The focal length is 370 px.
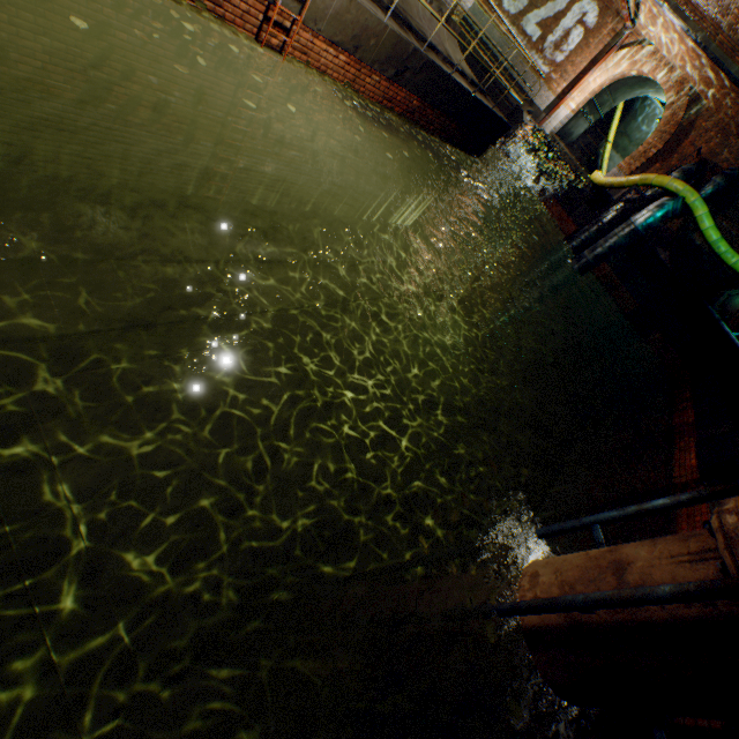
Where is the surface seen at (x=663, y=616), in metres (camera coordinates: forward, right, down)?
(2.30, 1.83, 1.53)

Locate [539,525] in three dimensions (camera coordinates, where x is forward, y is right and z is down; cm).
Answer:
(912, 421, 386)

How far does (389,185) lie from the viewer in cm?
1083

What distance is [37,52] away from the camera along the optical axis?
4.55m

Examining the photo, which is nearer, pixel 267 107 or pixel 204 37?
pixel 204 37

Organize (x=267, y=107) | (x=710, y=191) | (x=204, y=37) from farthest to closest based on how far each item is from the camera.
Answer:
(x=710, y=191)
(x=267, y=107)
(x=204, y=37)

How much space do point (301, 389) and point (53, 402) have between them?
4079 mm

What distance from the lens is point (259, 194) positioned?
27.8ft

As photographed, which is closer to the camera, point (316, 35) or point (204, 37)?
point (204, 37)

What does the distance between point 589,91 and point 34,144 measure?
63.2 ft

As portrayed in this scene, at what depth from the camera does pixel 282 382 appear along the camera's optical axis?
781cm

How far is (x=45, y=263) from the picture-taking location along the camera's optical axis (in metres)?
5.74

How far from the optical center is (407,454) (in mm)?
9039

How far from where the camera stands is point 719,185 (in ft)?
42.3

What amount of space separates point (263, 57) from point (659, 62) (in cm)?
1626

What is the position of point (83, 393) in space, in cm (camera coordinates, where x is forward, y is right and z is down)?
(557, -431, 36)

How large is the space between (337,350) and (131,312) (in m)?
4.61

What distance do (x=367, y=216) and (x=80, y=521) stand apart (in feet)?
34.0

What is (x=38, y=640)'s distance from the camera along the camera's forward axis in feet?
13.2

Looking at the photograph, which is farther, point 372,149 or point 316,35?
point 372,149

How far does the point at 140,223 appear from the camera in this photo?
6.87 m

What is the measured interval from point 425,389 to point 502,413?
343 centimetres

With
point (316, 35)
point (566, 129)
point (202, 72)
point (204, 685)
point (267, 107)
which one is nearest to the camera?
point (204, 685)
